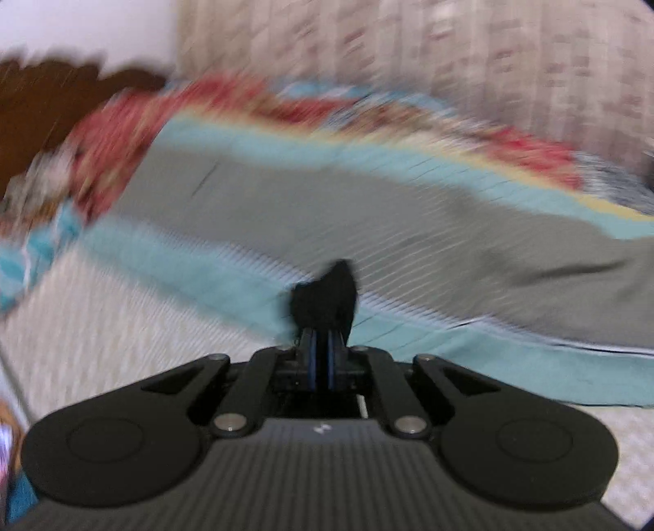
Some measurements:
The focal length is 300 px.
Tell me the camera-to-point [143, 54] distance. approximately 84.4 centimetres
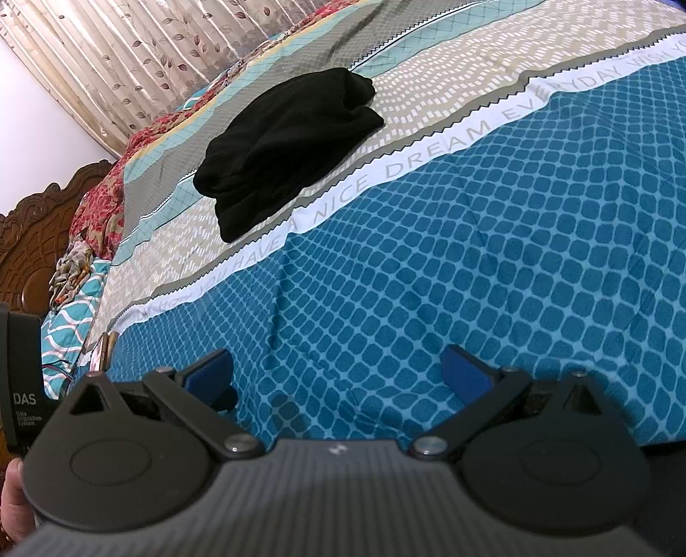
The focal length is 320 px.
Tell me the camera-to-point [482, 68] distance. approximately 25.6 centimetres
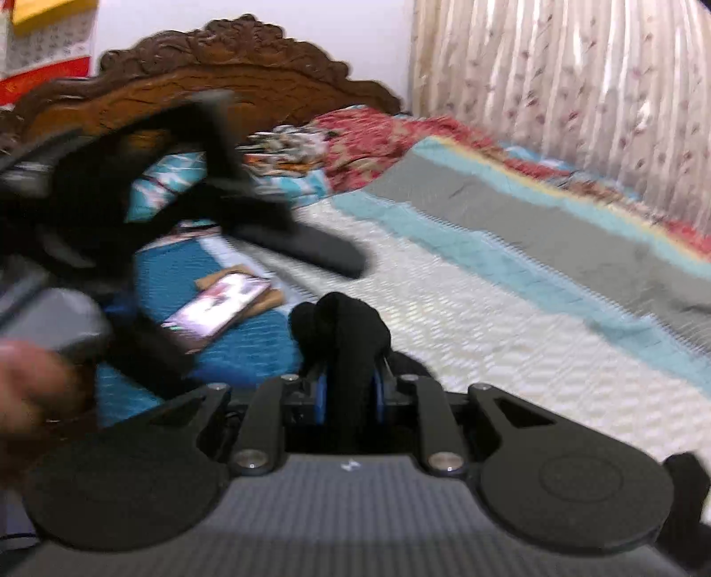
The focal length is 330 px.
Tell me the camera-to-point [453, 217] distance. approximately 61.2 centimetres
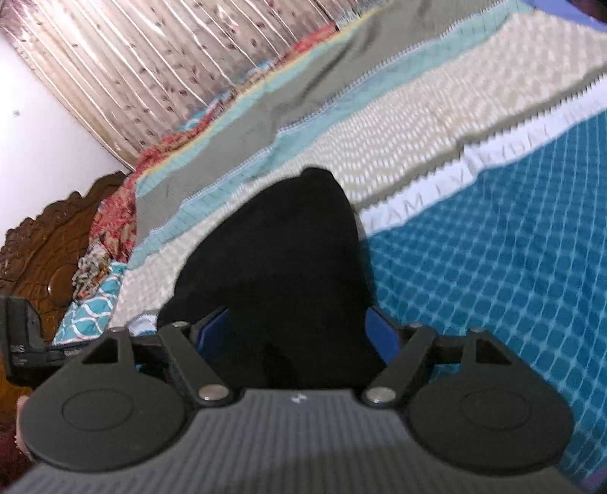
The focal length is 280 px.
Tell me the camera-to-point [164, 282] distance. approximately 58.0 centimetres
